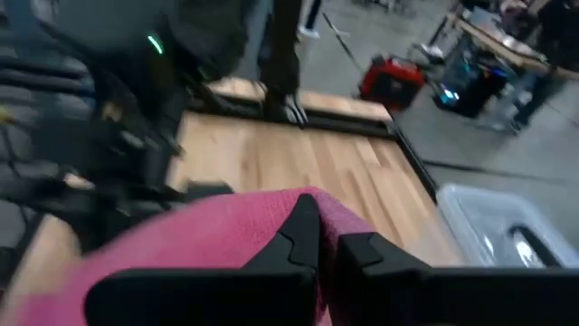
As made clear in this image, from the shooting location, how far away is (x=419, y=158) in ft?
2.51

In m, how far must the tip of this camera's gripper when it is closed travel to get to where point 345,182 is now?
0.54

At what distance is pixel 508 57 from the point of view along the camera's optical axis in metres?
2.68

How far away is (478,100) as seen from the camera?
10.255ft

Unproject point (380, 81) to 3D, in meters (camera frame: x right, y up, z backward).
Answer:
(0.834, 0.728, -2.650)

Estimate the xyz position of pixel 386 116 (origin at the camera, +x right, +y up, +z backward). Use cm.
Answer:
(29.9, 13.7, -89.0)

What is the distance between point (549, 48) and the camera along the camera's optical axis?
2.85 meters

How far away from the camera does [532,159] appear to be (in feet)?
9.71

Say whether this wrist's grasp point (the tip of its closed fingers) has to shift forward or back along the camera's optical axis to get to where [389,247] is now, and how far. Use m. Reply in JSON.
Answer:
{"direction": "back", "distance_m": 0.043}

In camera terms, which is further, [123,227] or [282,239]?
[123,227]

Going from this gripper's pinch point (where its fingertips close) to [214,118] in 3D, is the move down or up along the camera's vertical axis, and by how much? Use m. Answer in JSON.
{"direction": "up", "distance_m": 0.118}

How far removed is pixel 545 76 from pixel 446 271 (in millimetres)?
3849

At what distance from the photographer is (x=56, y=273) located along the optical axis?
359mm

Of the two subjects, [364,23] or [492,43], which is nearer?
[492,43]

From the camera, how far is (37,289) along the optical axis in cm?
34.2

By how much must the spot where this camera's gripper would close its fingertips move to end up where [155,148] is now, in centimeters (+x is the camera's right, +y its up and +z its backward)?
(-11.6, 2.8, -12.1)

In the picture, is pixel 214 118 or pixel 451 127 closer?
pixel 214 118

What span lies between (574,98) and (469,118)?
6.265ft

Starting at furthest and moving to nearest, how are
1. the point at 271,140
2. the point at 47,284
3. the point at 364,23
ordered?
the point at 364,23 → the point at 271,140 → the point at 47,284

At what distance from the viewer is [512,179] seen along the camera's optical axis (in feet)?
8.46

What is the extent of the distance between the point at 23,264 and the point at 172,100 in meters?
0.31

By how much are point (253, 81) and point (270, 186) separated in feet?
1.25

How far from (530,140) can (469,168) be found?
1.45 m

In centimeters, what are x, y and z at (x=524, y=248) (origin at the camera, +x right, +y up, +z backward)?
(32.7, -12.1, -40.2)

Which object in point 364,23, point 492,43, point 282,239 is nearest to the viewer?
point 282,239

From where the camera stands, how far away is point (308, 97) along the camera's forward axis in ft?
2.77

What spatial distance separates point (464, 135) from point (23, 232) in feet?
11.04
